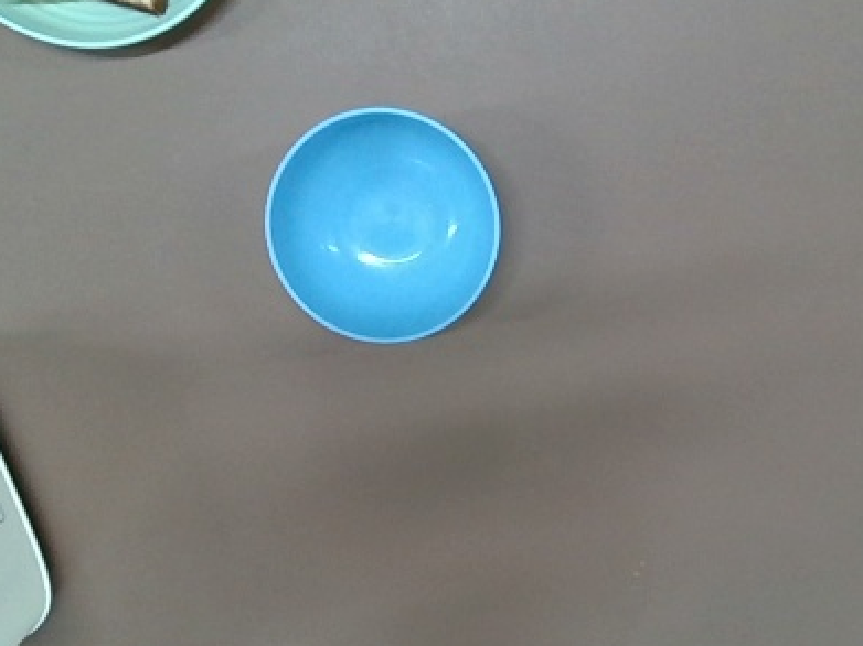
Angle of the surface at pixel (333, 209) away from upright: 63 degrees
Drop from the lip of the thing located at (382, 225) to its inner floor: 1.4 in
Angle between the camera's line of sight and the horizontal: 76 degrees
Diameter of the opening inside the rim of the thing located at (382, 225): 4.9 in
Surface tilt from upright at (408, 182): 76 degrees
